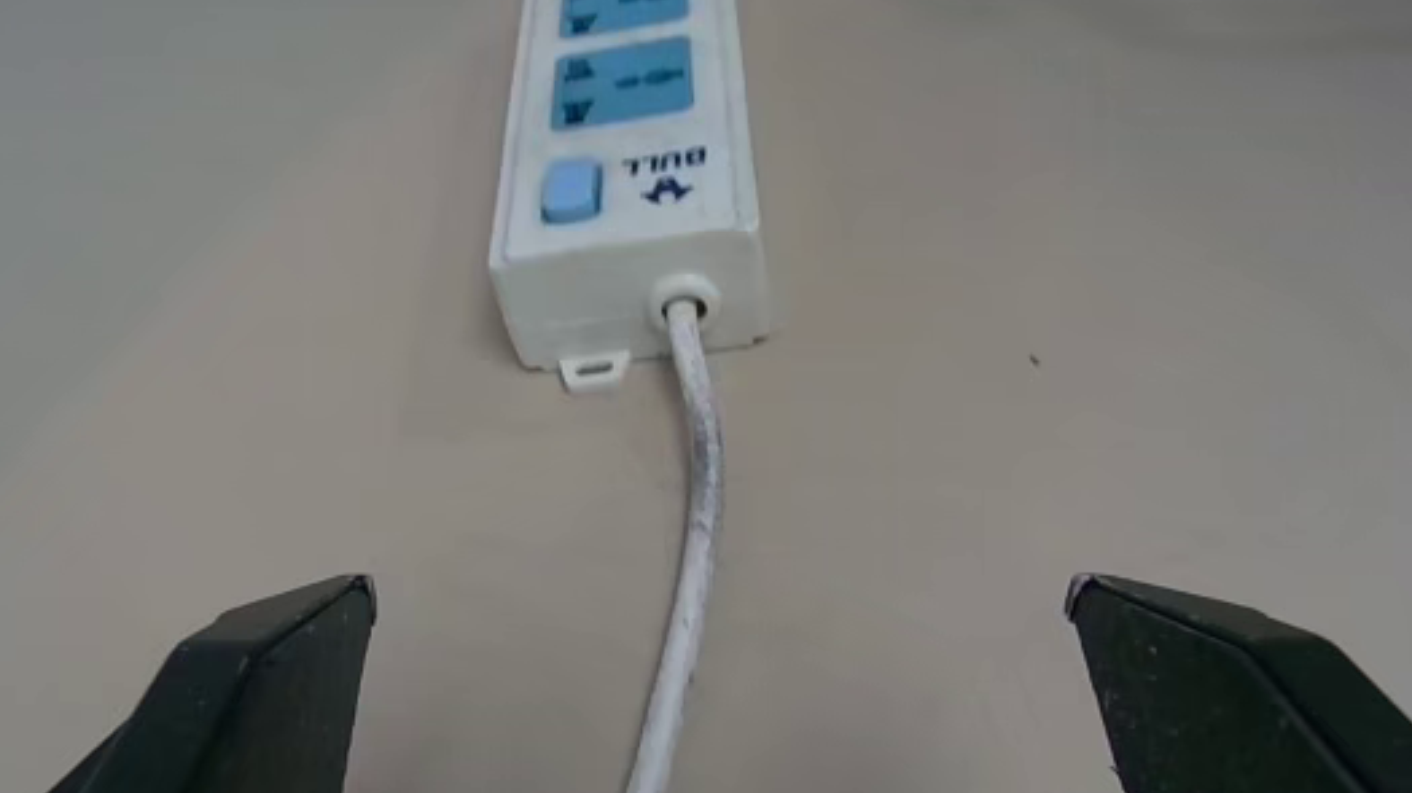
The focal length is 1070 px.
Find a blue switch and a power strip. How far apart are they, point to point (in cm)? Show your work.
Blue switch: pixel (574, 181), depth ~ 21.7 cm
Power strip: pixel (628, 216), depth ~ 21.2 cm
Offset in the image plane ~ 1.4 cm
Depth offset = 21.7 - 21.2 = 0.5 cm
Straight-line distance = sqrt(offset in the image plane**2 + depth offset**2) = sqrt(1.4**2 + 0.5**2) = 1.5 cm
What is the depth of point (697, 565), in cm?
19.8
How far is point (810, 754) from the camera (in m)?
0.175
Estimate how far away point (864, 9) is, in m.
0.307
